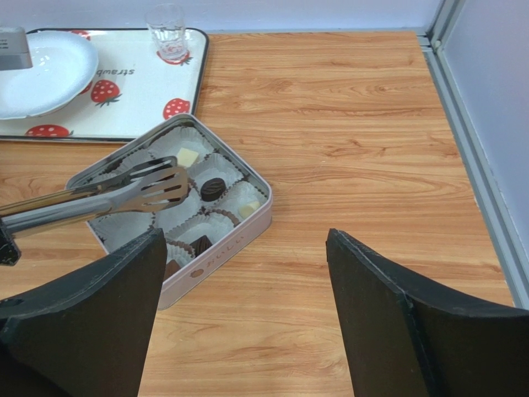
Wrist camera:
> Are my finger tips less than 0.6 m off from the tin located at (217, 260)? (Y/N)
Y.
